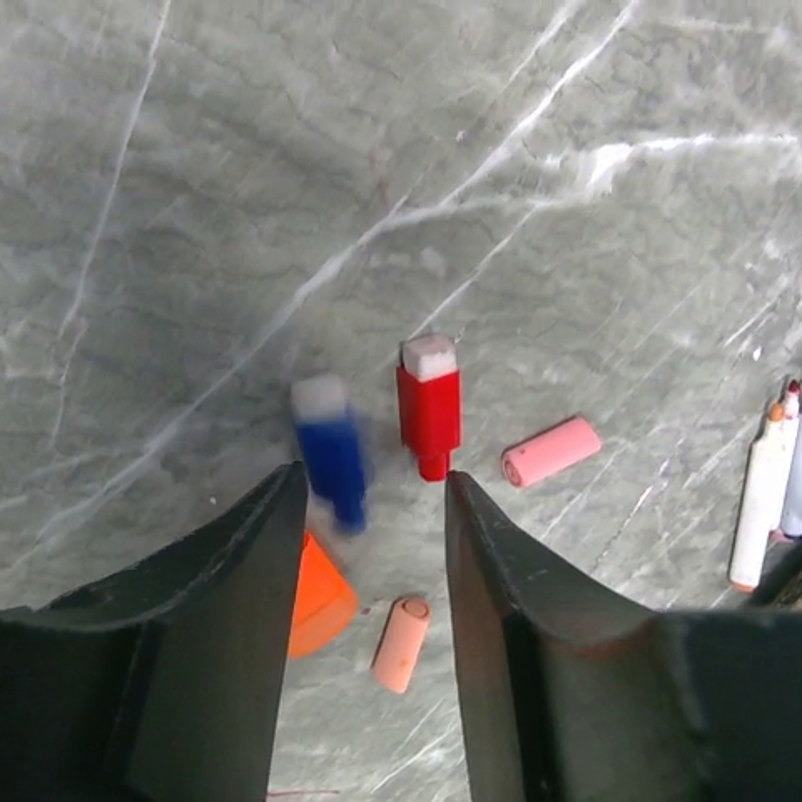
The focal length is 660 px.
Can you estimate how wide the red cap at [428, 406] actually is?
1.7 cm
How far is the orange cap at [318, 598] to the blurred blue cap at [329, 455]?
4.1 cm
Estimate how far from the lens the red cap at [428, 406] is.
16.6 cm
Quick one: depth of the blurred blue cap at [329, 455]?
16.8 cm
